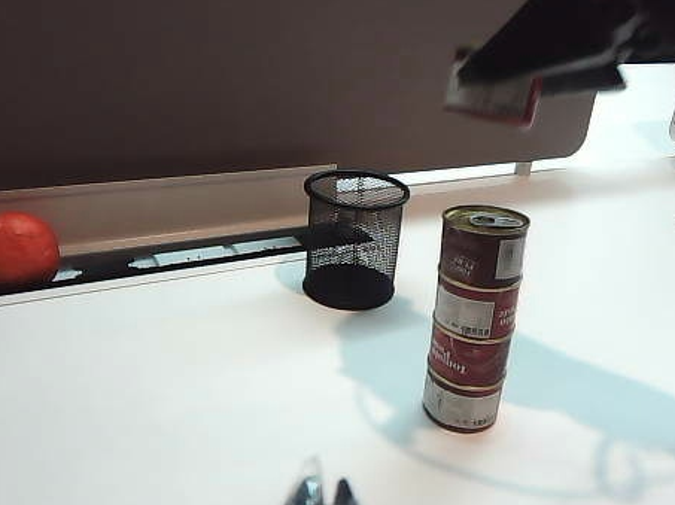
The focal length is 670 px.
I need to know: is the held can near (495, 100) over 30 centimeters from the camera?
Yes.
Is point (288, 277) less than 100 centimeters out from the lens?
Yes.
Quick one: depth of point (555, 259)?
70.1 centimeters.
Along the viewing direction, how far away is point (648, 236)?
77.1 centimeters.
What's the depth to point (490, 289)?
40.2 centimeters.
